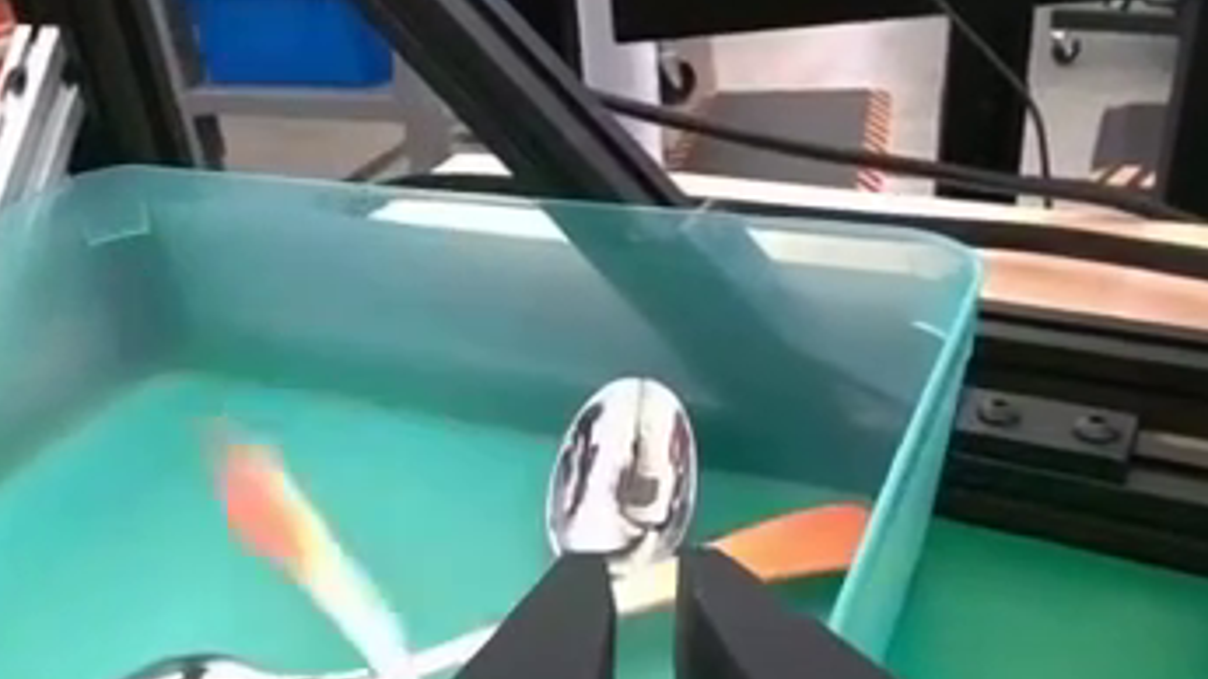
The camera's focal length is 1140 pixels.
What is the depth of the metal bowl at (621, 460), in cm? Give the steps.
Real size ≈ 3.3 cm
Opposite edges: (553, 462), (695, 485)
Apparent size = √((695 − 553)² + (485 − 462)²) = 144 px
Distance from the camera = focal length × real size / apparent size = 1140 × 3.3 / 144 = 26.1 cm
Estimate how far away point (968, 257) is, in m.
0.22
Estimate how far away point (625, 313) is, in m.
0.27
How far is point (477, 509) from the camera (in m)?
0.28
